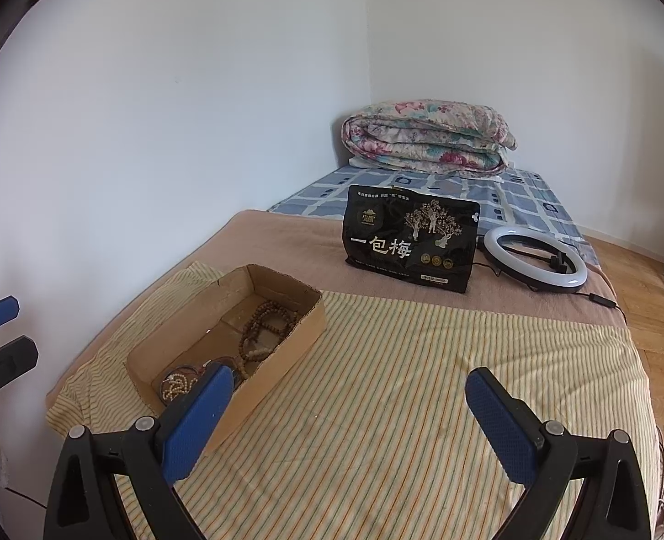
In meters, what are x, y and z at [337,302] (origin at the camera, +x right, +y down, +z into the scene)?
(0.009, 0.052, 0.443)

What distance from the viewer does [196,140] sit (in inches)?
23.00

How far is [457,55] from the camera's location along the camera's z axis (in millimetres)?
1068

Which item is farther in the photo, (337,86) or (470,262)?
(337,86)

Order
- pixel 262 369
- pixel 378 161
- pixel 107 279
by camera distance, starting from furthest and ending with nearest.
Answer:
pixel 378 161 > pixel 107 279 > pixel 262 369

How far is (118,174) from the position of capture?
1.399 feet

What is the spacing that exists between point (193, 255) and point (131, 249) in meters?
0.162

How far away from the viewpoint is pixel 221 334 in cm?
39.6

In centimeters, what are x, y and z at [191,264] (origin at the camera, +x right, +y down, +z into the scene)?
(-32.2, -1.6, 58.9)

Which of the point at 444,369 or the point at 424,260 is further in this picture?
the point at 424,260

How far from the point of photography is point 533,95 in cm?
99.0

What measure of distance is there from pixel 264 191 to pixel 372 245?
1.701 feet

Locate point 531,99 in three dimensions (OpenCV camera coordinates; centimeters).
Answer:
(104.0, -93.4, 100.9)

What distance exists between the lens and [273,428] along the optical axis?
10.73 inches

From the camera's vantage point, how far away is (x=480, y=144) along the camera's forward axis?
92.6 centimetres

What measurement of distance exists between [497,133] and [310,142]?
28.90 inches

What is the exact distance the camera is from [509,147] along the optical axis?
0.890 metres

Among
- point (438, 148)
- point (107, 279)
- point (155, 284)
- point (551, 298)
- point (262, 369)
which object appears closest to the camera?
point (262, 369)

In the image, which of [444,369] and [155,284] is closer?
[444,369]

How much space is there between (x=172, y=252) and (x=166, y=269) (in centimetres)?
4.2

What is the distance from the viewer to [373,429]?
26.3 centimetres

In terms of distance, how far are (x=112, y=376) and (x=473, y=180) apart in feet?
4.168

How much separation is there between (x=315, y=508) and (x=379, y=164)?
3.965 ft
